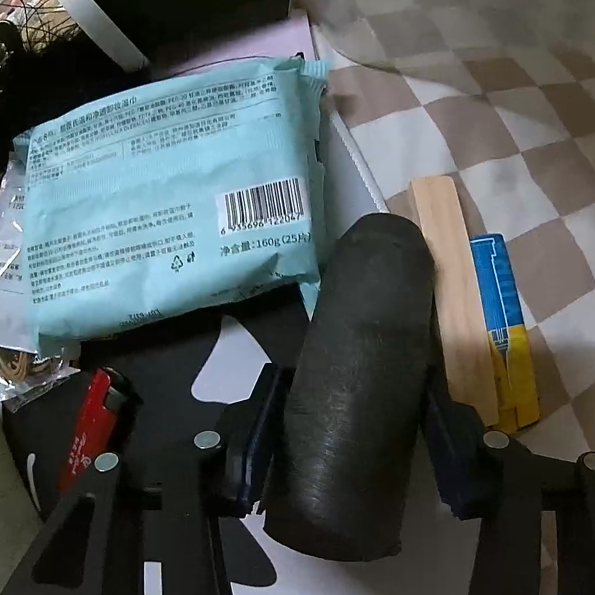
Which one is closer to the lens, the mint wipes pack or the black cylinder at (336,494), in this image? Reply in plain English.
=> The nearer to the camera, of the mint wipes pack and the black cylinder at (336,494), is the black cylinder.
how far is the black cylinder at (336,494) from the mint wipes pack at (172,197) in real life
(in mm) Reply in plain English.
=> Going straight from the mint wipes pack at (172,197) to the black cylinder at (336,494) covers 103 millimeters.
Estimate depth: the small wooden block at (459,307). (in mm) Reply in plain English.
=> The picture puts the small wooden block at (459,307) at a depth of 121 millimeters.
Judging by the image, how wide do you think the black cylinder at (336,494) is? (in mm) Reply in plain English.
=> Edge to edge, the black cylinder at (336,494) spans 38 millimeters.
